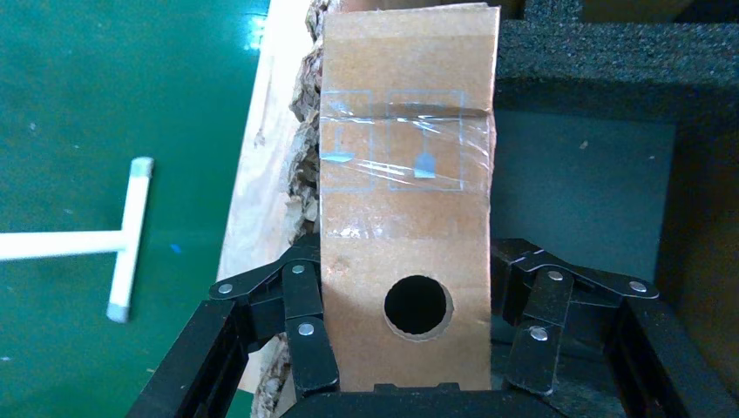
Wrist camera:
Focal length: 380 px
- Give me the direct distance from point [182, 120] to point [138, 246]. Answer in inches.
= 5.6
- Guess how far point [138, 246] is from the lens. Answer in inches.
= 15.4
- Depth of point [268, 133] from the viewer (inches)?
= 13.3
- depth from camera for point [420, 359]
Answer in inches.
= 4.9
